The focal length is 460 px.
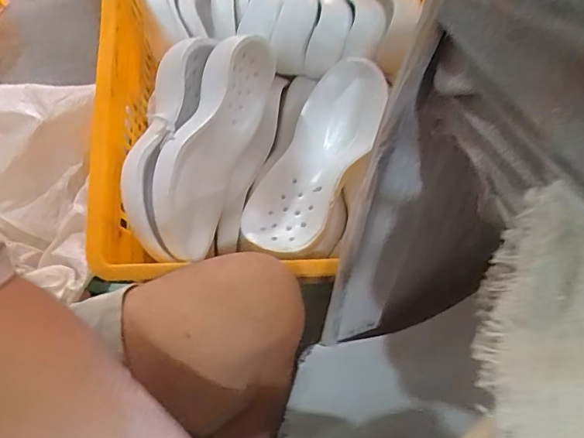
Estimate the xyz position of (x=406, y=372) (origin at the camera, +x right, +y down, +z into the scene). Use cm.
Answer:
(10.4, 14.0, 42.0)

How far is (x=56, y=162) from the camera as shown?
1039 millimetres

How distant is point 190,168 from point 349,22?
1.229ft

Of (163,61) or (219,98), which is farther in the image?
(163,61)

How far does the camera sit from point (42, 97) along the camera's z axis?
1076 mm

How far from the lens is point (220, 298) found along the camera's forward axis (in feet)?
1.163

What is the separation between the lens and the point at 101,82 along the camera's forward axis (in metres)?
0.583

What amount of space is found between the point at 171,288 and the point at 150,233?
208mm

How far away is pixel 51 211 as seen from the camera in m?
1.033

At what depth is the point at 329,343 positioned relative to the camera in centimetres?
35.5

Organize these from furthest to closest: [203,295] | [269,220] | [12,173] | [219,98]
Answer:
[12,173] > [269,220] > [219,98] > [203,295]

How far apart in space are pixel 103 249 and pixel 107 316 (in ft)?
0.672

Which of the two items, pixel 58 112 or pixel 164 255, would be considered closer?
pixel 164 255

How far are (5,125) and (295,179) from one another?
2.464ft

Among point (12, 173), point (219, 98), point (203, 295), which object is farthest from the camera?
point (12, 173)

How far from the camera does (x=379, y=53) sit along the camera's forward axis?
2.356 ft

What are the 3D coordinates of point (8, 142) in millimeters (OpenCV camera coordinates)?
(-625, -170, 1019)

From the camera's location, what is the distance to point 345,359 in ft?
1.206

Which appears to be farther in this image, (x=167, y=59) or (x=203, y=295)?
(x=167, y=59)

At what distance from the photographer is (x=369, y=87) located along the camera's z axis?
2.168 feet

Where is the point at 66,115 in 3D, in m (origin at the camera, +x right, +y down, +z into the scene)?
(-0.510, -0.233, 1.045)

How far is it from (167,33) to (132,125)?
0.471ft

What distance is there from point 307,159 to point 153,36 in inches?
11.80
